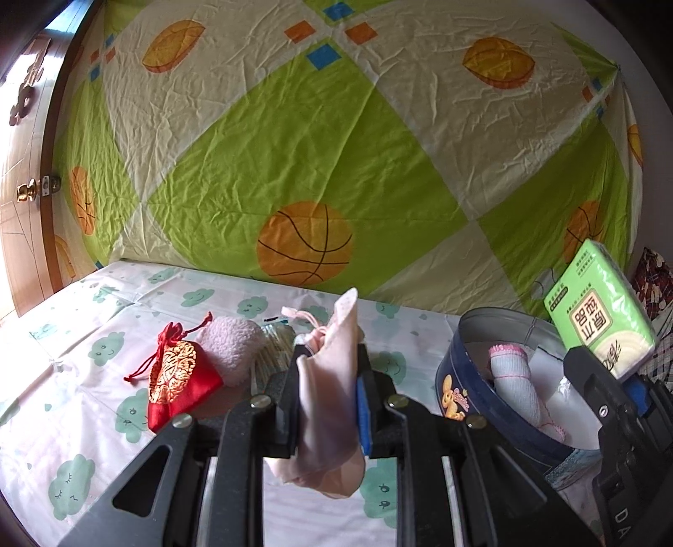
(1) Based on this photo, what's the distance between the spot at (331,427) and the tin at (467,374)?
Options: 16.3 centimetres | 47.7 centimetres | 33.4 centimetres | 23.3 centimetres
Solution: 16.3 centimetres
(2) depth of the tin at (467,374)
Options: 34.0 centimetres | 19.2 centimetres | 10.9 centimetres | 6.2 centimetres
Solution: 19.2 centimetres
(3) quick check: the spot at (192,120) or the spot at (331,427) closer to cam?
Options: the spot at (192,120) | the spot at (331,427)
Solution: the spot at (331,427)
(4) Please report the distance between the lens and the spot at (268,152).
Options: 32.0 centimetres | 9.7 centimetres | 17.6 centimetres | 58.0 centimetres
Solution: 32.0 centimetres
